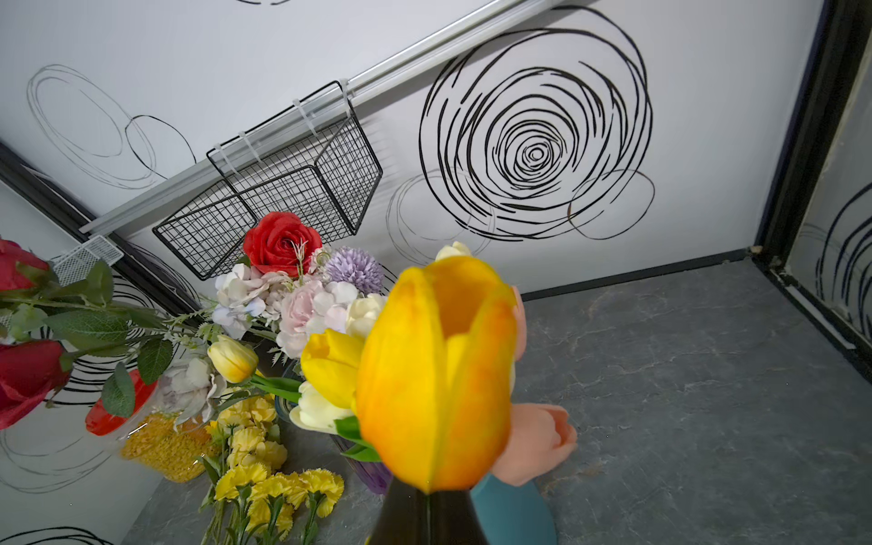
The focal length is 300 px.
Please tell me how long the bloom at (234, 358) is. about 44 millimeters
Please compare the bloom at (234, 358) and the leaf at (156, 353) and say which is nearer to the camera. the bloom
Length of the straight line joining the leaf at (156, 353) and the bloom at (234, 358)? about 135 millimeters
